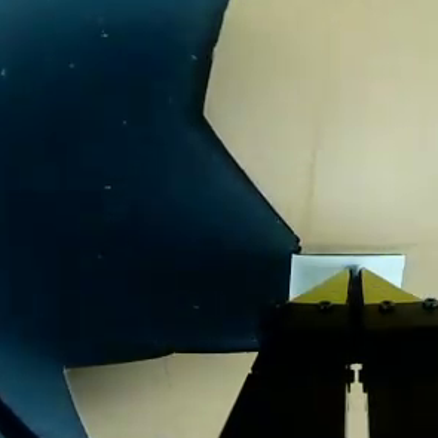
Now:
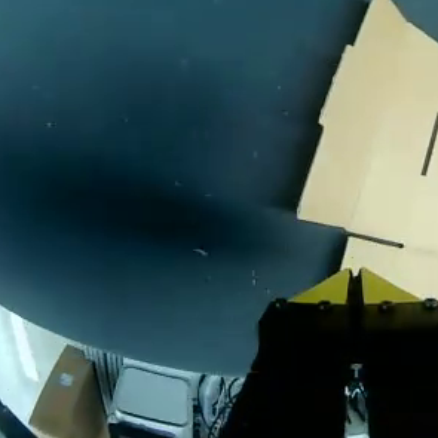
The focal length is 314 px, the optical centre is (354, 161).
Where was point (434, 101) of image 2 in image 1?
hidden
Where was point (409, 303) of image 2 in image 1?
on the gripper
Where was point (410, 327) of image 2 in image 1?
on the gripper
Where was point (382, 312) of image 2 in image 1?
on the gripper
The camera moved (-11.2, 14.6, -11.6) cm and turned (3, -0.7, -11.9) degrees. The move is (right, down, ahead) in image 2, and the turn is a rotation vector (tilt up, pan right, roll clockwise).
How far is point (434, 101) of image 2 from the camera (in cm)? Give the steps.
In image 1: hidden, so can't triangulate
Depth by eye ~ 20.4 cm
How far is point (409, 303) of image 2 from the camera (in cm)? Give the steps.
In image 1: it moves with the camera, so can't triangulate
Depth by eye ~ 8.3 cm
